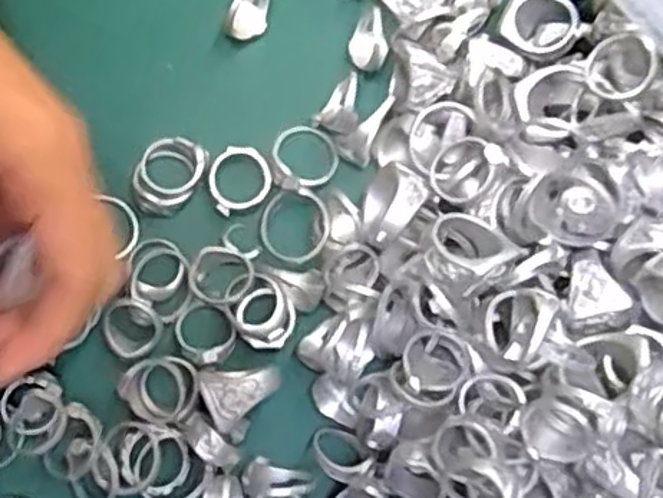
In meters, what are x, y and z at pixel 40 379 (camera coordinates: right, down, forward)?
(-0.096, 0.043, 0.277)

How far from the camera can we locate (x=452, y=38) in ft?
1.01

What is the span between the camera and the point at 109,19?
312 millimetres

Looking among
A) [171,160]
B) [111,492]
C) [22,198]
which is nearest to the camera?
[22,198]

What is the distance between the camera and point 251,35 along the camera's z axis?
1.029ft

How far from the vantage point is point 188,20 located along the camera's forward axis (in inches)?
12.54

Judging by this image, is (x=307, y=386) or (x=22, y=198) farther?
(x=307, y=386)

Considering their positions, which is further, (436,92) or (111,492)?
(436,92)

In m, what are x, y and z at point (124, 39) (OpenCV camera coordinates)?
(-0.076, -0.077, 0.312)

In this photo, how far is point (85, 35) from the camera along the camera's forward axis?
1.014 feet

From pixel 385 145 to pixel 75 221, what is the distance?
126mm

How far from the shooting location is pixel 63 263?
0.746 ft

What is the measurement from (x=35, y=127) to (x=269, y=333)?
4.39 inches

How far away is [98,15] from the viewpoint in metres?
0.31

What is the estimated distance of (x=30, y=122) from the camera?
214mm

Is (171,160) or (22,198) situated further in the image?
(171,160)

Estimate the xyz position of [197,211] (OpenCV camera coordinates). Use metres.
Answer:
(-0.048, -0.013, 0.306)

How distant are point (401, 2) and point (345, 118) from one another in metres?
0.04

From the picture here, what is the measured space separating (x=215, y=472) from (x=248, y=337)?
4.6 cm

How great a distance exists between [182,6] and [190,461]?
16.5 cm

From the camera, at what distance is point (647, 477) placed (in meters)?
0.26

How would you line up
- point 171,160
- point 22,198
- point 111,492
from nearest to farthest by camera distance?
point 22,198, point 111,492, point 171,160

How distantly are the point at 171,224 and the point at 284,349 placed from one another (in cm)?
5.9
